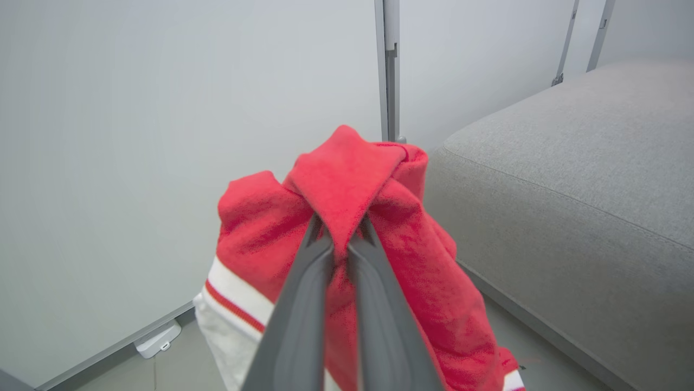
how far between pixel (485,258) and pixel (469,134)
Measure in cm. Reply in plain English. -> The segment joining pixel (485,258) and pixel (469,134) has a length of 24.3 centimeters.
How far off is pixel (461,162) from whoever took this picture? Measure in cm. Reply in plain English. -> Relative to the camera, pixel (461,162) sits at a depth of 49.2 centimeters.
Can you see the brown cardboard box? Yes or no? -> no
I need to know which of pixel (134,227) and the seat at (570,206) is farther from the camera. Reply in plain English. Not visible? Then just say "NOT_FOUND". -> Between pixel (134,227) and the seat at (570,206), the object deeper in the scene is pixel (134,227).
